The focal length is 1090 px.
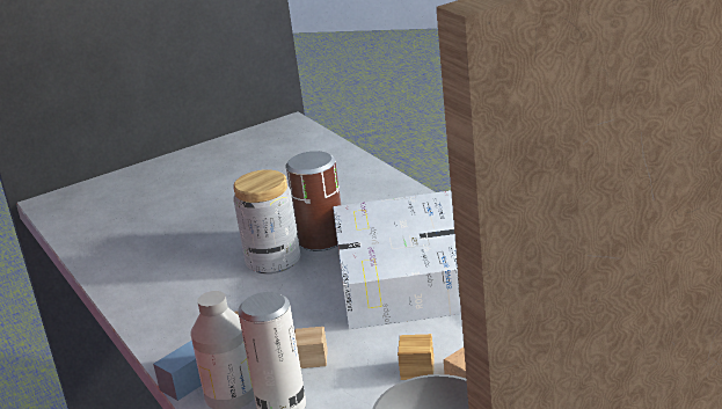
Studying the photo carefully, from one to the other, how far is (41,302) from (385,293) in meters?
0.767

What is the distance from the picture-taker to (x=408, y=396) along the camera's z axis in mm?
1113

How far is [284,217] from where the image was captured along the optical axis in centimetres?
139.1

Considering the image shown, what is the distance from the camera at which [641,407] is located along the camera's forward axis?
57.2 cm

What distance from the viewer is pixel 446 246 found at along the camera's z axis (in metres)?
1.309

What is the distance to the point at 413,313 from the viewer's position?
1281mm

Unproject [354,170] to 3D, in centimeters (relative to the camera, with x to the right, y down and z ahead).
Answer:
(-1.1, -5.2, 167.5)

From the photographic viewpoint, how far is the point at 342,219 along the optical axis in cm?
140.0

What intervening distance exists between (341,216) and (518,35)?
97.4 centimetres

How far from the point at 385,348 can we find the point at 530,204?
78.3 centimetres

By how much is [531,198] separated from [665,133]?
8.0 centimetres

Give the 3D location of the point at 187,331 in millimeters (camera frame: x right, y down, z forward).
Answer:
(-212, 155, 1319)

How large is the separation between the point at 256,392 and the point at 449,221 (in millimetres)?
363

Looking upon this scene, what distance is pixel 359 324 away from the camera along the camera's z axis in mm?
1283

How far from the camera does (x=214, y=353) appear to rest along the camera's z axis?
44.74 inches

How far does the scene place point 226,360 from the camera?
44.95 inches

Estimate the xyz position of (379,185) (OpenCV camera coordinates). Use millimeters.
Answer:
(28, -28, 1618)
